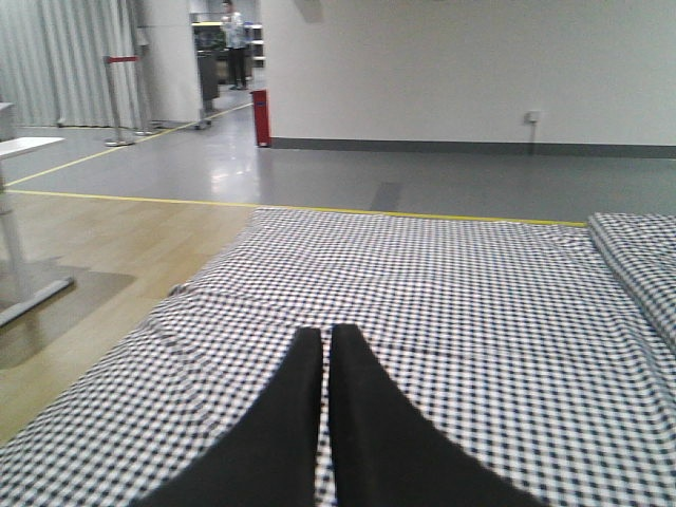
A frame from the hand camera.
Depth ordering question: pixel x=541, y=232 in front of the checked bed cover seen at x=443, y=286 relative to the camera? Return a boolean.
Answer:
False
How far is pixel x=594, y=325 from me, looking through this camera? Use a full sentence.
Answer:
From the viewpoint of this photo, pixel x=594, y=325 is 3.4 ft away.
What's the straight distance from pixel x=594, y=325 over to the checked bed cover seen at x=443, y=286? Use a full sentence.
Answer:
Measured in 3D, the distance from pixel x=594, y=325 to the checked bed cover seen at x=443, y=286 is 1.0 ft.
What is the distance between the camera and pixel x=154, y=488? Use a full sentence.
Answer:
Seen from the camera, pixel x=154, y=488 lies at a depth of 2.2 ft.
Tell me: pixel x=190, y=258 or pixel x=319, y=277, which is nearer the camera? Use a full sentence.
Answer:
Between pixel x=190, y=258 and pixel x=319, y=277, the one that comes first in depth is pixel x=319, y=277.
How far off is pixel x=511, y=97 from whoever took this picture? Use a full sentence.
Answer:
The z-distance from the camera to pixel x=511, y=97 is 14.3 ft.
